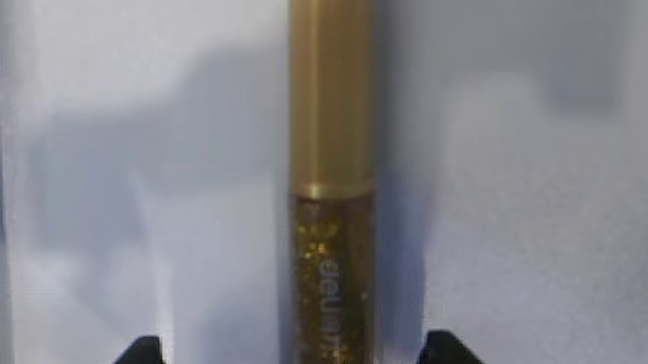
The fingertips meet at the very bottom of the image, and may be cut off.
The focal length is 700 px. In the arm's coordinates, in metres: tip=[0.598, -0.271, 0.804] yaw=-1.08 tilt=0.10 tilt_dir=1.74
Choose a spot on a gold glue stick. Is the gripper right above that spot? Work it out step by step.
Gold glue stick: at (332, 320)
Spot straight below the gripper: (287, 353)
Offset right in the picture: about 0.007 m
Offset up in the picture: about 0.010 m
Picture right, in the arm's axes = (cos(yaw), sin(yaw)) = (cos(-1.08), sin(-1.08)) = (0.471, -0.882)
Picture up, in the arm's axes = (-sin(yaw), cos(yaw)) = (0.882, 0.471)
Move = offset right * picture right + offset up * picture up = 0.007 * (0.471, -0.882) + 0.010 * (0.882, 0.471) = (0.012, -0.001) m
Goal = tip + move = (0.598, -0.271) + (0.012, -0.001) = (0.610, -0.272) m
Distance to move = sqrt(0.012^2 + (-0.001)^2) = 0.012 m
Lined up (within 0.02 m)? 0.012 < 0.02, so yes
